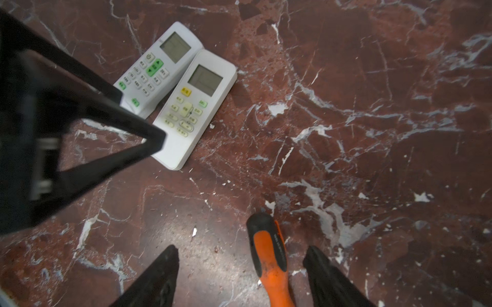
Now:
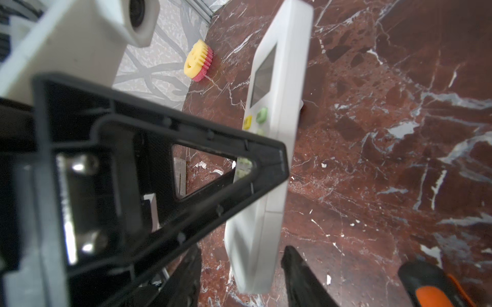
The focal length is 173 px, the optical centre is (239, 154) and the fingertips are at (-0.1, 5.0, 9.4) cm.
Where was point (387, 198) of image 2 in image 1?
[253, 164]
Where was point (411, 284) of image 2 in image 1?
[252, 230]
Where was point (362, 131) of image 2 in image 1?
[250, 101]
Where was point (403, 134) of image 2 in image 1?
[277, 112]
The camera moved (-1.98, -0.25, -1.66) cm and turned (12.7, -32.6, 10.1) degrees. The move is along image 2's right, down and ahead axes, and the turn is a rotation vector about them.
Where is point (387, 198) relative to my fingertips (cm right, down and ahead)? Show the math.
In image 1: (253, 164)
Lens distortion: small
With the camera's turn undone = (253, 164) rotated by (-12.7, 32.6, -10.1) degrees = (380, 198)
Parallax in x = 380 - 387 = -7 px, too small to triangulate
Estimated depth ≈ 16.2 cm
Right of the camera ≈ 13.8 cm
Down from the camera ≈ 3.9 cm
From the fingertips = (right, down, depth) - fingertips = (13.8, 3.9, 16.2) - (-0.1, 5.0, 9.4) = (13.9, -1.1, 6.8) cm
Between the fingers? no
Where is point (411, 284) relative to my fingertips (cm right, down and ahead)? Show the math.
In image 1: (252, 230)
Lens distortion: small
With the camera's turn undone = (252, 230) rotated by (-12.7, 32.6, -10.1) degrees = (409, 300)
Parallax in y = 300 - 284 = 16 px
Pixels from centre = 300 - 154 = 146 px
Depth = (focal length × move down - pixels from centre × move ahead) / parallax = (173 × (-0.25) - 146 × (-1.66)) / 16 = (-43.25 - (-242.36)) / 16 = 199.11 / 16 = 12.4 cm
Right of the camera ≈ 12.4 cm
Down from the camera ≈ 8.7 cm
From the fingertips = (right, down, depth) - fingertips = (12.4, 8.7, 12.4) - (-0.1, 5.0, 9.4) = (12.5, 3.7, 3.0) cm
Between the fingers? no
